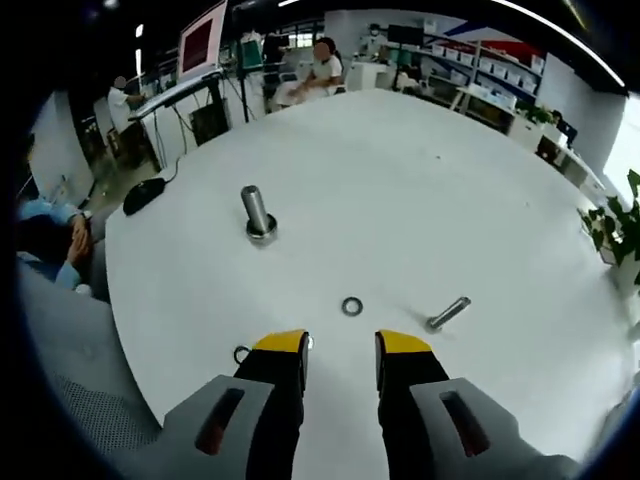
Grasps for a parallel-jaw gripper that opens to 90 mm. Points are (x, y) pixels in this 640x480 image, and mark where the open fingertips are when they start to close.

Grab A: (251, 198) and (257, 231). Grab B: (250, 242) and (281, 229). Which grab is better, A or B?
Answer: A

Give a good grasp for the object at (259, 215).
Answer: [[237, 217], [276, 205]]

